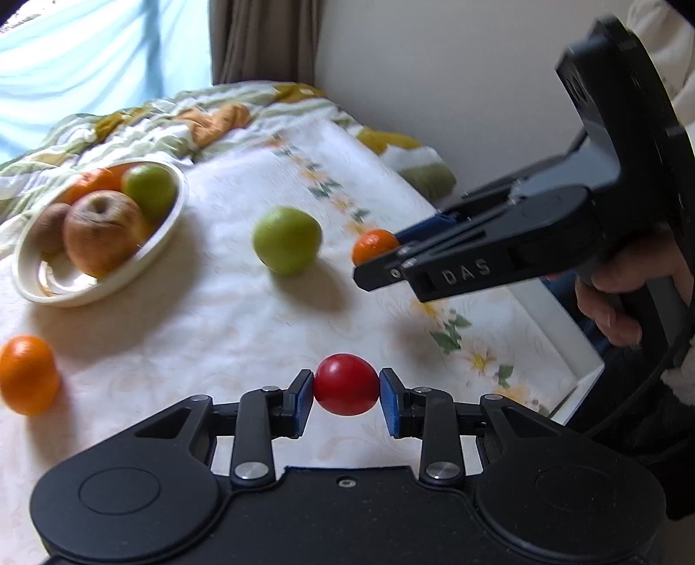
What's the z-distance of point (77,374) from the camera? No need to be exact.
About 0.17 m

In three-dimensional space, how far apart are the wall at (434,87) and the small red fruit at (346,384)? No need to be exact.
About 0.88 m

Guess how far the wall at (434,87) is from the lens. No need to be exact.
About 0.71 m

